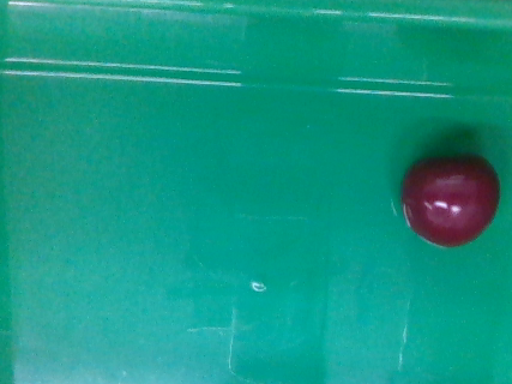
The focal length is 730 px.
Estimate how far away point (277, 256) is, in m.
0.432
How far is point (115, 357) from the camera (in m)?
0.440
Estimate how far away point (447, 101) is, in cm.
41.6
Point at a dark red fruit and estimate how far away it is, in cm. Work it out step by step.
Pixel: (450, 195)
Opposite edges: (403, 201), (498, 201)
Span in the image = 498 - 403 = 95 px
Real span: about 4.9 cm
Depth = focal length * real span / span in the image = 730 * 4.9 / 95 = 37.7 cm
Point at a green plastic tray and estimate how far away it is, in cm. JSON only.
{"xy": [184, 337], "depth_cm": 43.9}
